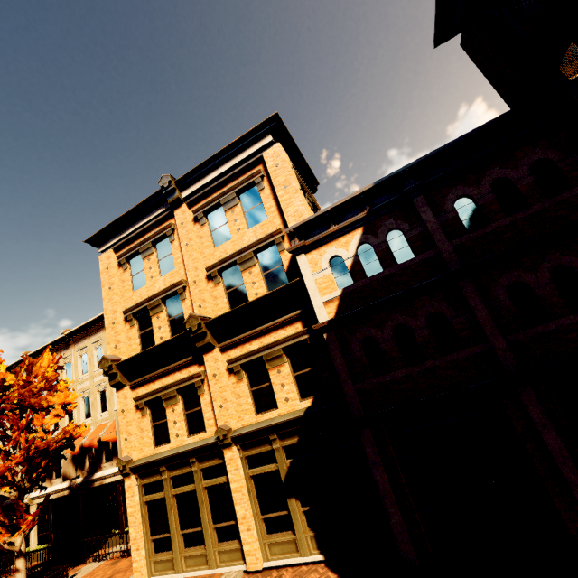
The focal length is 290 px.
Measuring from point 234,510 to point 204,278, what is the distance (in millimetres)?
8600

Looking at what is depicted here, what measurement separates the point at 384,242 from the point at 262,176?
6.15m

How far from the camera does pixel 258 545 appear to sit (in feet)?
29.9

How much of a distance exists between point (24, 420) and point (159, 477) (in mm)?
6260

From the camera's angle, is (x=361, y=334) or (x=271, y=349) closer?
(x=361, y=334)

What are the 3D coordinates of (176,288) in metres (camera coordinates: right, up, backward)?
(-4.90, 0.02, -12.60)

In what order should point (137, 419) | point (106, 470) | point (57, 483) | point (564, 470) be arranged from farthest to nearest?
1. point (57, 483)
2. point (106, 470)
3. point (137, 419)
4. point (564, 470)

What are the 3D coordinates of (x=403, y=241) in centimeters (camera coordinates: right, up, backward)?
(351, 146, -889)

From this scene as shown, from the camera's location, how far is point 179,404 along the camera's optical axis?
38.3ft

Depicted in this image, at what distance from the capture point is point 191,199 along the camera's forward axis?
13.4m

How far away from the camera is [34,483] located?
12625 millimetres

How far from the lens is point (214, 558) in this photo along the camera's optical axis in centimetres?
970

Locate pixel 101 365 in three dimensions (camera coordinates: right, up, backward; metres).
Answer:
(-8.21, -3.34, -12.66)

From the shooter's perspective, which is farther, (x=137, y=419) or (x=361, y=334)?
(x=137, y=419)

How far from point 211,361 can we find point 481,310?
9056 mm

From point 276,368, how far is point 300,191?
22.9 ft

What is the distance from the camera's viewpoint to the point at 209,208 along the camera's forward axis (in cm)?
1296

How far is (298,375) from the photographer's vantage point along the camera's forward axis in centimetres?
1004

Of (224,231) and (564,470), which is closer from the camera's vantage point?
(564,470)

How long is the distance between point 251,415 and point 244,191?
909 cm

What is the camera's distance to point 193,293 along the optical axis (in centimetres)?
1220

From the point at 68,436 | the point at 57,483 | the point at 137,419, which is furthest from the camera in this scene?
the point at 57,483

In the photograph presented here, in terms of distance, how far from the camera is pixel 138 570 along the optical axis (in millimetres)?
10555
